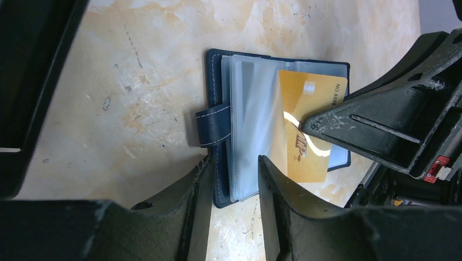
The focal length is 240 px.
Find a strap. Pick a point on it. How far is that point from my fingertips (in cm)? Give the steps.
Where the fingertips would meet: at (234, 161), depth ~ 14.9 cm
Strap: at (212, 118), depth ~ 14.0 cm
Forward = object depth - fingertip depth = 14.0 - 14.9 = -0.9 cm
Right of the fingertips ~ -1.3 cm
Down from the fingertips ~ -2.7 cm
Straight-line distance = sqrt(forward**2 + right**2 + down**2) = sqrt((-0.9)**2 + (-1.3)**2 + (-2.7)**2) = 3.1 cm
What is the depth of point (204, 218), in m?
0.102
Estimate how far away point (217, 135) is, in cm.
14.3
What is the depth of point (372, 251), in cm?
3.1
